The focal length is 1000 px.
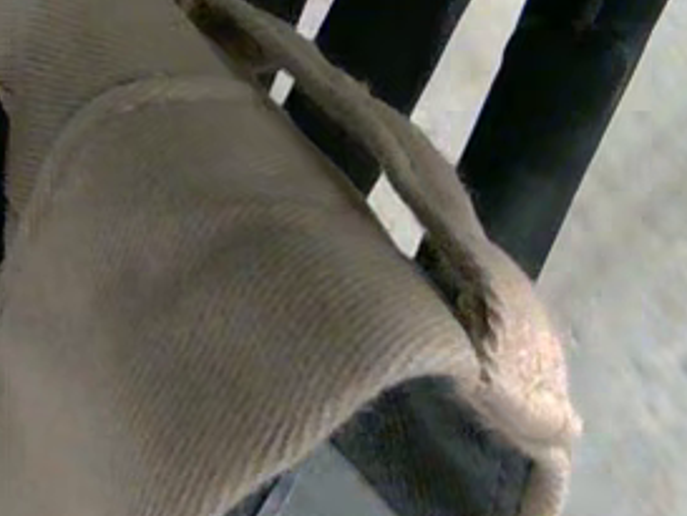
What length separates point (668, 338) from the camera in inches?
25.97

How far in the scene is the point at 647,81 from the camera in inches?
27.57

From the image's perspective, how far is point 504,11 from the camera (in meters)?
0.745

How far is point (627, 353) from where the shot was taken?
0.665 m

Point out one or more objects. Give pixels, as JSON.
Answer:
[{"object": "waistband", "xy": [195, 288]}]

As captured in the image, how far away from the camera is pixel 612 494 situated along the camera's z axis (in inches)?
25.55

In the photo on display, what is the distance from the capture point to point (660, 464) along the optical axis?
64.4 cm

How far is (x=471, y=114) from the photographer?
734mm

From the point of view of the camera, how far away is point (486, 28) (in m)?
0.744
